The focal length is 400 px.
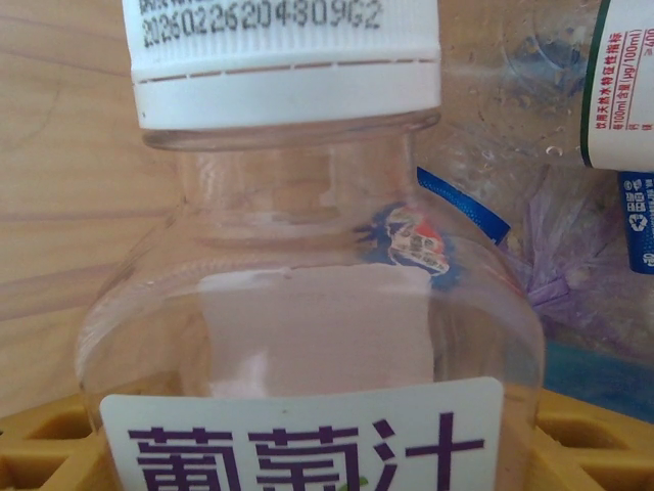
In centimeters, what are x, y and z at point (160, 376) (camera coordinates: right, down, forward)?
(-2.1, 1.7, 5.2)

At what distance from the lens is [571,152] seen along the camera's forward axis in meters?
0.184

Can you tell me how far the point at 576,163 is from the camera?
0.607 feet

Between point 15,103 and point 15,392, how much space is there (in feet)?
0.640

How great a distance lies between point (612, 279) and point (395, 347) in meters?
0.187

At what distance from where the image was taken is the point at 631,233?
159 mm

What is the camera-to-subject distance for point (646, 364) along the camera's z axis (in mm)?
186

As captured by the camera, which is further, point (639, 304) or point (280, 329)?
point (639, 304)

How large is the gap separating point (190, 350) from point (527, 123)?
186mm

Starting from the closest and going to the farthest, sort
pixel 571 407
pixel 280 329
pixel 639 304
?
1. pixel 280 329
2. pixel 571 407
3. pixel 639 304

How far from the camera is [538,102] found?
17.9 centimetres

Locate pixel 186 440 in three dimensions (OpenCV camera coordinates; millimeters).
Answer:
(-18, 25, 52)

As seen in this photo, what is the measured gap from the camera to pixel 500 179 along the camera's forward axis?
0.636ft

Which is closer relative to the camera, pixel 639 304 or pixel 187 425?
pixel 187 425

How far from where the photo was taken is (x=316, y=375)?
0.050 meters

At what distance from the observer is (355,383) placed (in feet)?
0.165

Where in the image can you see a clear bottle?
(308, 327)

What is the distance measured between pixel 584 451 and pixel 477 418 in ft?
0.070
